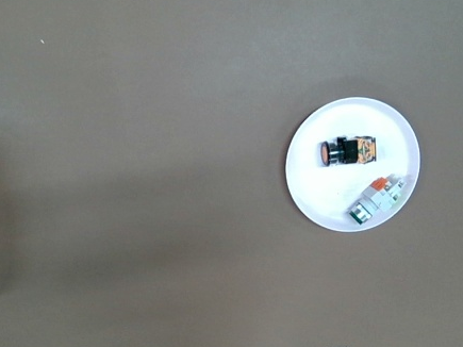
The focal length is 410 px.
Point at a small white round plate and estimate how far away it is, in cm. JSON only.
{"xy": [323, 189], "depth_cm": 58.2}
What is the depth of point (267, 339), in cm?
63.8
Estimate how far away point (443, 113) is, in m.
0.56
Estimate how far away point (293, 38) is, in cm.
53.8
